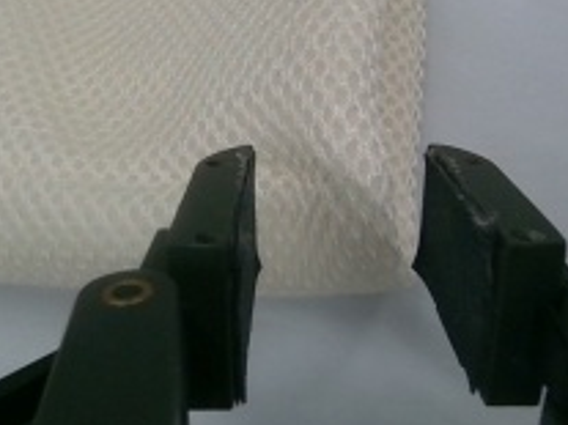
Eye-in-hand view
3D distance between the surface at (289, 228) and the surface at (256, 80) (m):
0.043
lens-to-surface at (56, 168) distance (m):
0.143
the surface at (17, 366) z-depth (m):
0.153
